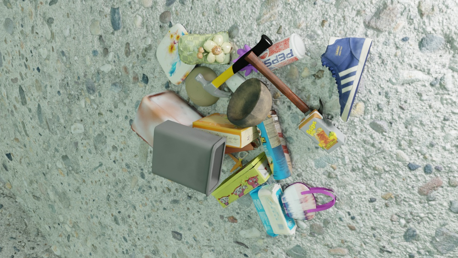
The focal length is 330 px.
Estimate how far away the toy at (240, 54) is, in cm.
107.3
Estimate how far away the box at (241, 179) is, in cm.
117.8
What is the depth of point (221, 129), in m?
1.105
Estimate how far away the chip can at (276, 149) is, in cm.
110.1
